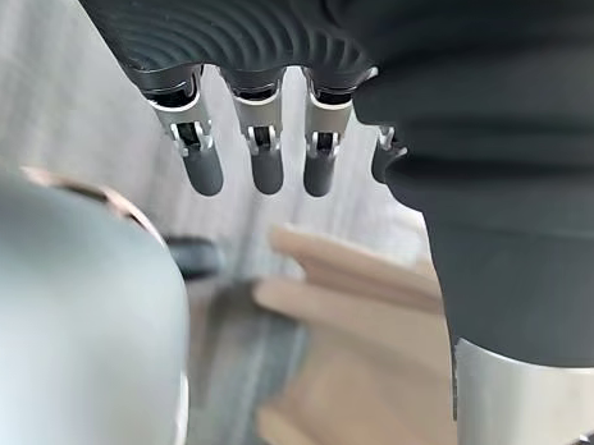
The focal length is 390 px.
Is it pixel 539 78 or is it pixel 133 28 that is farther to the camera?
pixel 133 28

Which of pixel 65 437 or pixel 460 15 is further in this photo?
pixel 65 437

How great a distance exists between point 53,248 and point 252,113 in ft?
0.32

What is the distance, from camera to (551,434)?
0.195 ft

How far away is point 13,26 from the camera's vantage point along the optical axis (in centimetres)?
50.4

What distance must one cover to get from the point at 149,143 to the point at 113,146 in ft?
0.15

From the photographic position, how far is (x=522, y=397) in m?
0.06

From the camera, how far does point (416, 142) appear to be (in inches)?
2.51

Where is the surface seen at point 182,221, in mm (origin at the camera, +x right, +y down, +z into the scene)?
(-170, 0, 583)

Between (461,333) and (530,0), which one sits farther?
(461,333)

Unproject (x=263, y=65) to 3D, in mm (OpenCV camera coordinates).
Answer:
(-8, -36, 95)

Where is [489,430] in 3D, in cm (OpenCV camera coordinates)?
(3.4, 3.7, 6.5)

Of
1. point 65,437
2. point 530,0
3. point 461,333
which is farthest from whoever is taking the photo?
point 65,437

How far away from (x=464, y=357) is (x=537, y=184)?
0.03 meters

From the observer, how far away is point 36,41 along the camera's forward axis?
51.4 centimetres

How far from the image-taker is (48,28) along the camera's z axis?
0.52 meters

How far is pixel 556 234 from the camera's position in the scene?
52 mm

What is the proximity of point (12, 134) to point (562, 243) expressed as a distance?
2.018 feet

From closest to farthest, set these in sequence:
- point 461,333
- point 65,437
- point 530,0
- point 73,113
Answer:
point 530,0
point 461,333
point 65,437
point 73,113

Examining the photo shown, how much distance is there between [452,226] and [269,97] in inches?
4.48

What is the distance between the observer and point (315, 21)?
0.245ft

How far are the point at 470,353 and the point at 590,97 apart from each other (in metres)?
0.04

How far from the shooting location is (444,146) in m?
0.06
